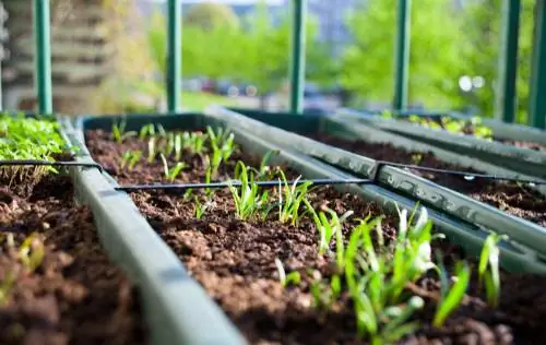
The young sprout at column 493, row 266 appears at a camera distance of 63.4 centimeters.
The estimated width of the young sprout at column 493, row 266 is 1.1 centimeters.
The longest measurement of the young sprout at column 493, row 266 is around 4.2 centimeters.
